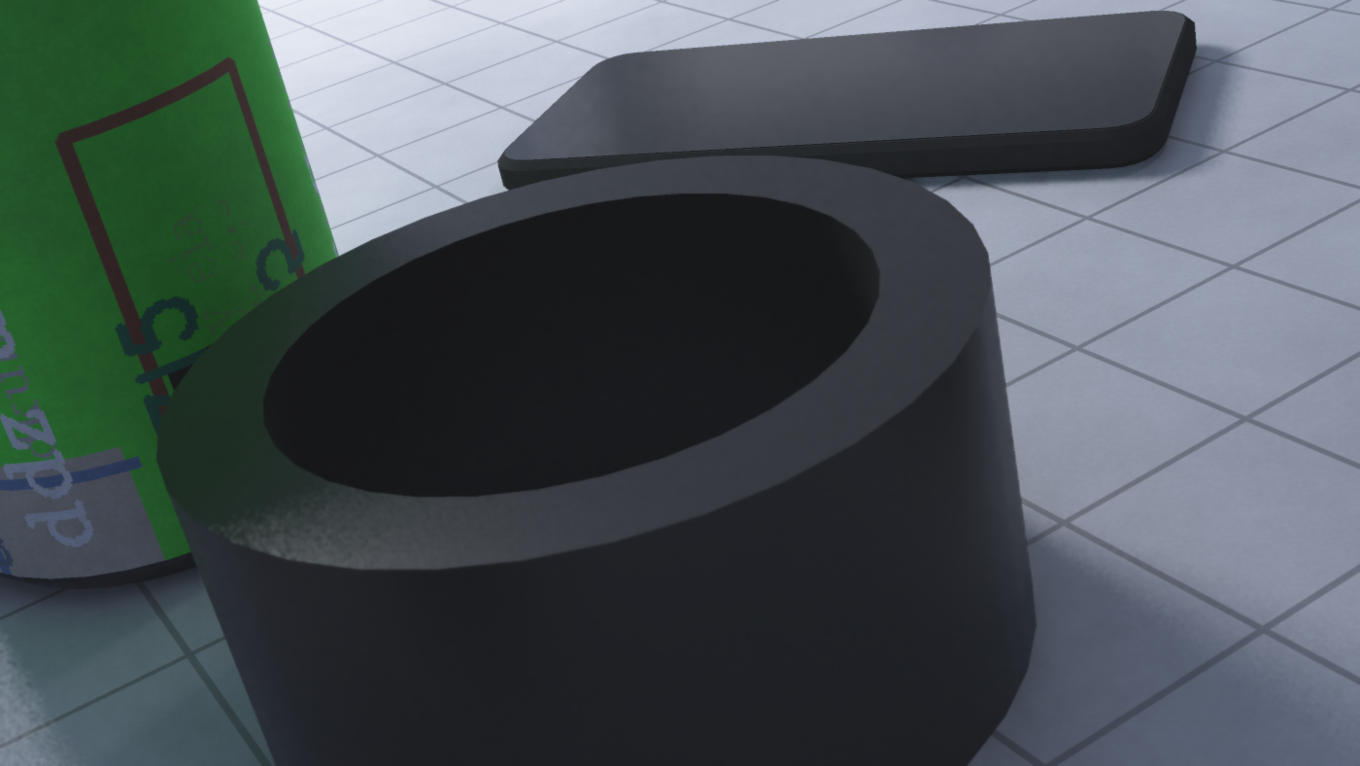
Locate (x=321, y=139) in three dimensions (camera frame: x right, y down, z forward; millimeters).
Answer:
(-92, -63, 460)

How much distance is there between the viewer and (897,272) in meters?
0.211

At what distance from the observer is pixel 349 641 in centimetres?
18.4

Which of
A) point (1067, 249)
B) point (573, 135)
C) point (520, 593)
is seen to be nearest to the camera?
point (520, 593)

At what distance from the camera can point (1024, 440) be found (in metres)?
0.264

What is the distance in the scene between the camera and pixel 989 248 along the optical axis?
0.324 m

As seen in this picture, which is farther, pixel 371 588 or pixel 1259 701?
pixel 1259 701

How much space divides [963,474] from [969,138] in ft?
0.552

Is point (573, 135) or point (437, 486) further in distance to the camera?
point (573, 135)

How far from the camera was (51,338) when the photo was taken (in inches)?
10.09

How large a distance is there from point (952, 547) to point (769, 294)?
6.3 centimetres

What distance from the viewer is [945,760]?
202mm

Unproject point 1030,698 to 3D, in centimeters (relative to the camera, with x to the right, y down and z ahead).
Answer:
(4.2, 3.8, 21.4)

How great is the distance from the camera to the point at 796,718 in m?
0.187

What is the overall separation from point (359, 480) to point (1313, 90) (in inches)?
8.53

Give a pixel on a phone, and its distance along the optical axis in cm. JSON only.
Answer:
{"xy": [881, 100], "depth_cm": 37.8}

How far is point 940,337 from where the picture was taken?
0.195m

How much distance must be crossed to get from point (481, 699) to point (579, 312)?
0.288 feet
